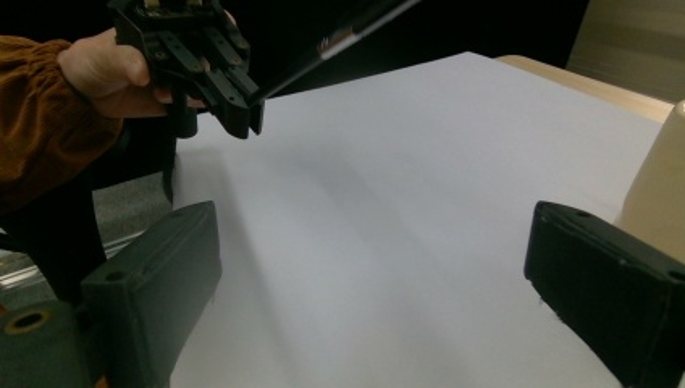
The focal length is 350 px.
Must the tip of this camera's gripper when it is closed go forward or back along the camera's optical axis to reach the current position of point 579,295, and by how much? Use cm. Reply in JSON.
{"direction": "back", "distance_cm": 3.7}

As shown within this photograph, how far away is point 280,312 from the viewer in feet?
0.77

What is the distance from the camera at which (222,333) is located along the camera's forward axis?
0.23 meters

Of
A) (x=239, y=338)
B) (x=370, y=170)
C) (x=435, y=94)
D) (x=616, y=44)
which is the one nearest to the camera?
(x=239, y=338)

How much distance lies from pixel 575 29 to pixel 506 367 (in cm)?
135.1

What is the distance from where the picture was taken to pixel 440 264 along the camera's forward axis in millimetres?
252

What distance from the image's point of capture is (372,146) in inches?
15.39

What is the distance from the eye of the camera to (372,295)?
23.8 centimetres

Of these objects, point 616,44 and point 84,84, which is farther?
point 616,44

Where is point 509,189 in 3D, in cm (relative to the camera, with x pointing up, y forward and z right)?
(0.3, 30.9, 14.8)

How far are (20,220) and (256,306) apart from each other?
32.2 centimetres

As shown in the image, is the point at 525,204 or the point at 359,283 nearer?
the point at 359,283

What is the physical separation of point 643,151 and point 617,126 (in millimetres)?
50

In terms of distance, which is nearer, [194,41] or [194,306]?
[194,306]

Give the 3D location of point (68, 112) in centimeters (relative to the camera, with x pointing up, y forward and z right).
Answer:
(6.5, 28.1, -22.1)

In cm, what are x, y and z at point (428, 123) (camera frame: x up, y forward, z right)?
(8.3, 42.0, 10.4)

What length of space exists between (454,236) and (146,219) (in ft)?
4.86

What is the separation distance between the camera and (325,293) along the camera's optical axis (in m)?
0.24

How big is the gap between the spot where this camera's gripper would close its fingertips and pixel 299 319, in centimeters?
14.3

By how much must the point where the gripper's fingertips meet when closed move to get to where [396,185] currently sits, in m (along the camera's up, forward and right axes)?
(0.014, 0.219, 0.043)

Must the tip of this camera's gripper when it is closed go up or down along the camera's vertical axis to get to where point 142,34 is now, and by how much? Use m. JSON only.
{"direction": "up", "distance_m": 0.105}

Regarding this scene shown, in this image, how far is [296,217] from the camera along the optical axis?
1.016 feet

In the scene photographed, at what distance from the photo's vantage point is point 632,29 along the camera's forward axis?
1.27 metres

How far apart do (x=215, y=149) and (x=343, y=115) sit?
0.17 meters

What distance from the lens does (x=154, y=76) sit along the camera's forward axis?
0.22 m

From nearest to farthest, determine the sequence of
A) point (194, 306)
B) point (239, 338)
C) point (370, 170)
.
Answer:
point (194, 306)
point (239, 338)
point (370, 170)

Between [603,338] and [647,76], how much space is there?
5.473 feet
